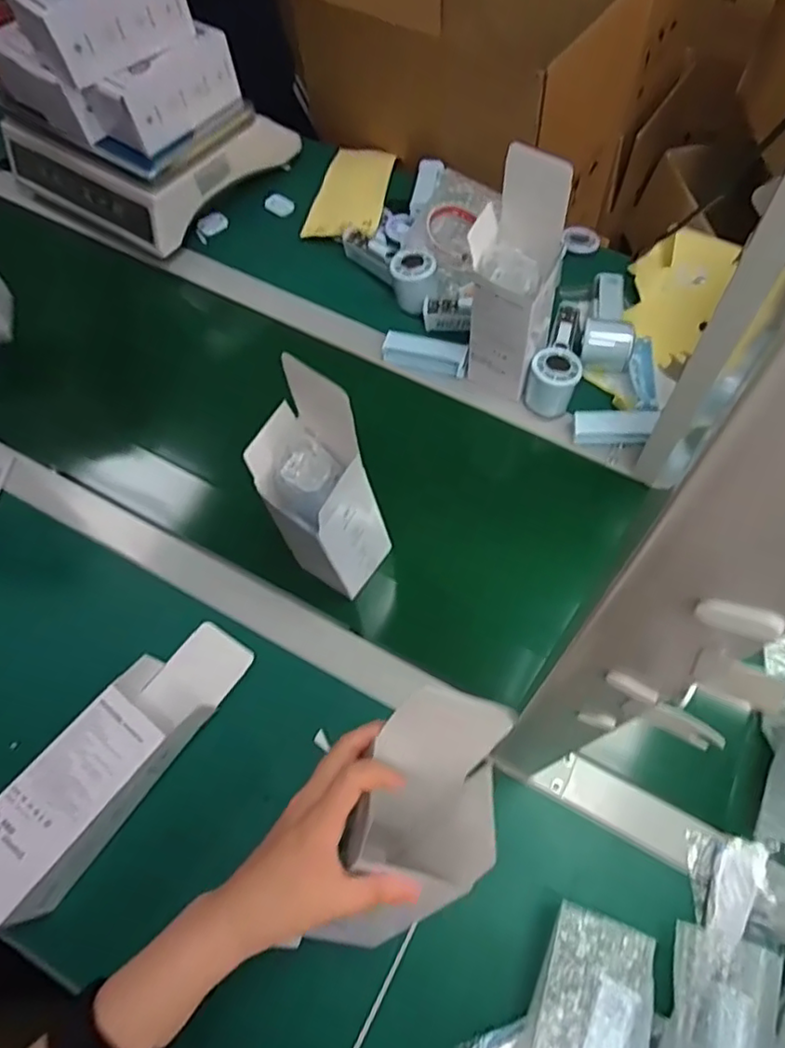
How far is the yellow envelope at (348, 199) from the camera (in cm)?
85.8
